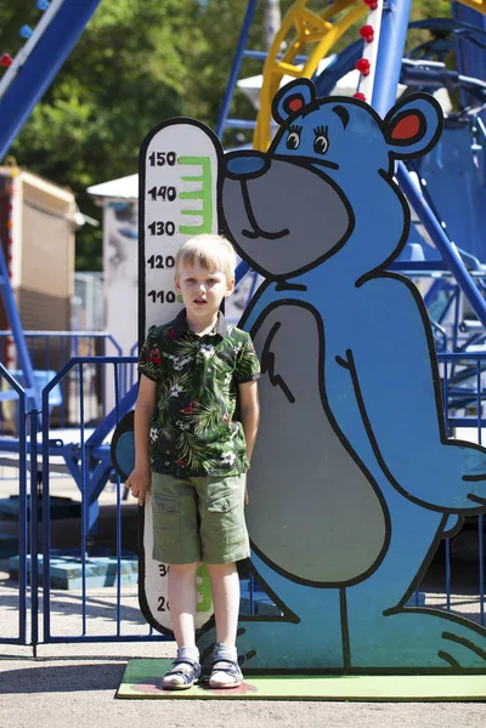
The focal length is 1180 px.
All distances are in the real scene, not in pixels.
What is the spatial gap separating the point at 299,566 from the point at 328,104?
1.85m

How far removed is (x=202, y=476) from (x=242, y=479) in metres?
0.21

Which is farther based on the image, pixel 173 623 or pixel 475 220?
pixel 475 220

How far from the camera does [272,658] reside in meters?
4.67

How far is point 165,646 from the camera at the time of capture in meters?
5.45

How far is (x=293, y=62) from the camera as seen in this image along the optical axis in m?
8.64

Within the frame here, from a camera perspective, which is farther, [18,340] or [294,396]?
[18,340]

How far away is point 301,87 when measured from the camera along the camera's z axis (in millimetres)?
4777

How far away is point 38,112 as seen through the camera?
31.1m

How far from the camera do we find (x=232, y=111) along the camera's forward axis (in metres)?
37.9

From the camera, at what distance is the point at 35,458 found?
5301 millimetres

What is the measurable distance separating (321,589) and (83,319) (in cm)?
2020

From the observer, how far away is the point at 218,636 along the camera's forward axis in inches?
175

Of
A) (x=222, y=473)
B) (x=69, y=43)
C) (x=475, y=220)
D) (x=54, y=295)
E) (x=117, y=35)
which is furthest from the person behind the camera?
(x=117, y=35)

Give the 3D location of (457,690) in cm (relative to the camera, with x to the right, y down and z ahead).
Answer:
(82, 125, 448)

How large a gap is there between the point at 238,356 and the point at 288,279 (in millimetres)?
451

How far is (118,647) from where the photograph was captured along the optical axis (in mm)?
5434

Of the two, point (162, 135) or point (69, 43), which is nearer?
point (162, 135)

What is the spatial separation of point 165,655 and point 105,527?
3789 mm

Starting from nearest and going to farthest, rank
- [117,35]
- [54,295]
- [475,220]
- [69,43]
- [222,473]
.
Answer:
1. [222,473]
2. [69,43]
3. [475,220]
4. [54,295]
5. [117,35]

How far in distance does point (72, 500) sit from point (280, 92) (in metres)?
4.97

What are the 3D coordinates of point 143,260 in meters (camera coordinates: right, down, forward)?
(-0.40, -0.42, 4.79)

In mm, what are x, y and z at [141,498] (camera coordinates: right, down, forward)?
(-401, 531, 4656)
